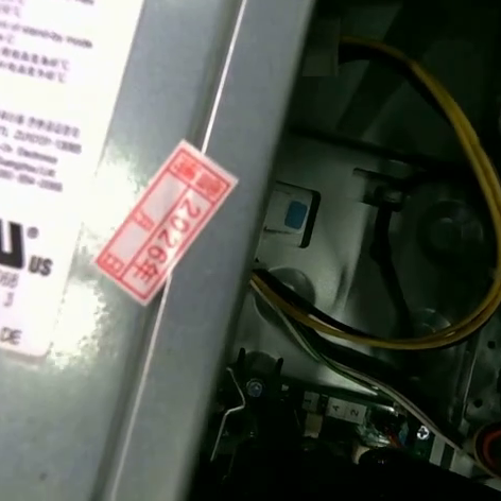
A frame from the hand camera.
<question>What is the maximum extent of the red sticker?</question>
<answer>0.015 metres</answer>
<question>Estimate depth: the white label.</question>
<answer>0.041 metres</answer>
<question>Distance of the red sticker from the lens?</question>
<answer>0.040 metres</answer>
